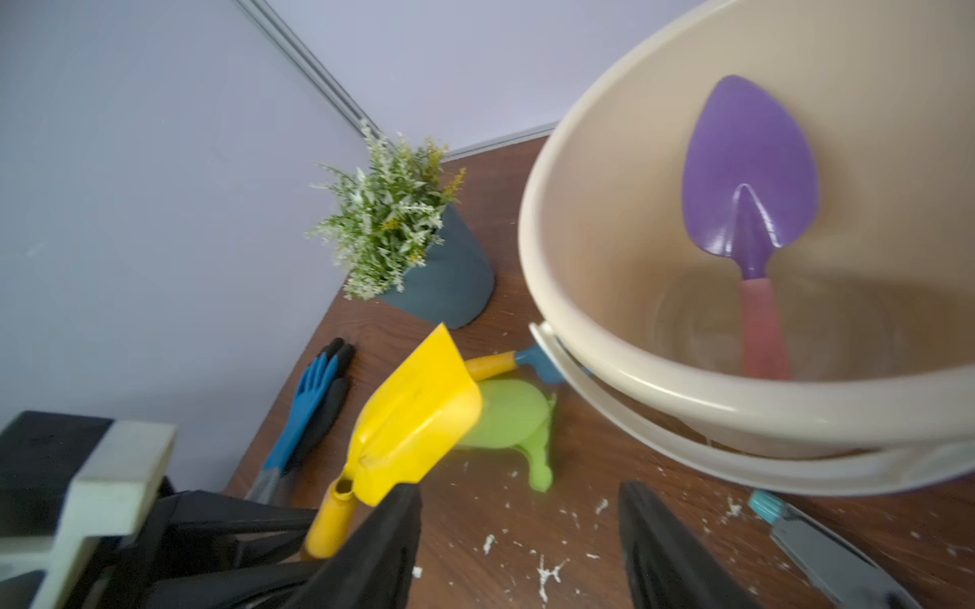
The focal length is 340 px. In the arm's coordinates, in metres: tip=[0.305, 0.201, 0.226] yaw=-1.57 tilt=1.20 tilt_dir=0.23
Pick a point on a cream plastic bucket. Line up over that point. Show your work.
Cream plastic bucket: at (865, 66)
Where the gripper would land: (659, 558)
Gap right in the image ≈ 0.172 m
Gap up in the image ≈ 0.168 m
Image right, in the arm's axes = (cos(yaw), sin(yaw)) = (cos(-1.57), sin(-1.57)) = (0.001, -1.000)
Image up, in the arm's axes = (-sin(yaw), cos(yaw)) = (1.000, 0.001)
Move = gap right × image right + gap up × image up = 0.172 × (0.001, -1.000) + 0.168 × (1.000, 0.001) = (0.168, -0.172) m
Target = tip + move = (0.305, 0.201) + (0.168, -0.172) = (0.473, 0.029) m
Distance to move = √(0.168² + (-0.172)²) = 0.240 m
Lined up already (within 0.02 m)? 0.240 ≥ 0.02, so no
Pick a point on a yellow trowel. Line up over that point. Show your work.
Yellow trowel: at (421, 411)
Where the gripper would land: (659, 558)
Gap right in the image ≈ -0.068 m
Gap up in the image ≈ 0.049 m
Image right, in the arm's axes = (cos(yaw), sin(yaw)) = (cos(-1.57), sin(-1.57)) = (0.001, -1.000)
Image up, in the arm's axes = (-sin(yaw), cos(yaw)) = (1.000, 0.001)
Move = gap right × image right + gap up × image up = -0.068 × (0.001, -1.000) + 0.049 × (1.000, 0.001) = (0.049, 0.068) m
Target = tip + move = (0.305, 0.201) + (0.049, 0.068) = (0.354, 0.269) m
Distance to move = √(0.049² + 0.068²) = 0.084 m
Lined up already (within 0.02 m)? 0.084 ≥ 0.02, so no
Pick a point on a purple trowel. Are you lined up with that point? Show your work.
Purple trowel: at (749, 195)
Where the gripper would land: (659, 558)
Gap right in the image ≈ 0.119 m
Gap up in the image ≈ 0.160 m
Image right, in the arm's axes = (cos(yaw), sin(yaw)) = (cos(-1.57), sin(-1.57)) = (0.001, -1.000)
Image up, in the arm's axes = (-sin(yaw), cos(yaw)) = (1.000, 0.001)
Move = gap right × image right + gap up × image up = 0.119 × (0.001, -1.000) + 0.160 × (1.000, 0.001) = (0.160, -0.119) m
Target = tip + move = (0.305, 0.201) + (0.160, -0.119) = (0.465, 0.082) m
Distance to move = √(0.160² + (-0.119)²) = 0.199 m
Lined up (within 0.02 m)? 0.199 ≥ 0.02, so no
